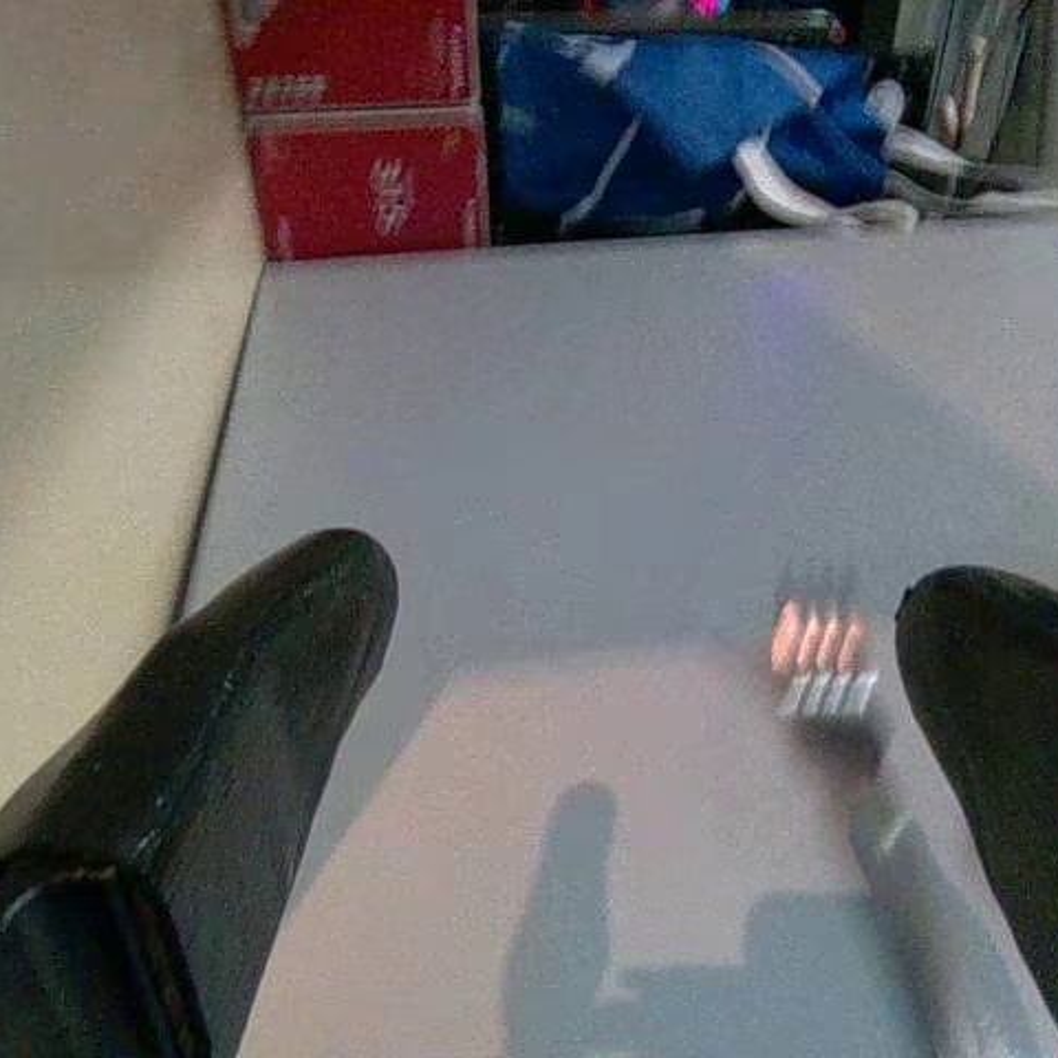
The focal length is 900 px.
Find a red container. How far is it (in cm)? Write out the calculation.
Pixel: (386, 181)
Endpoints: (365, 113), (374, 251)
Apparent size = sqrt((374 - 365)^2 + (251 - 113)^2) = 138 px
True size: about 9.1 cm
Distance from the camera = focal length * true size / apparent size = 900 * 9.1 / 138 = 59.3 cm
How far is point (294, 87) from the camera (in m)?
0.559
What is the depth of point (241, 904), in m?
0.068
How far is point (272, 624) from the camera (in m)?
0.077
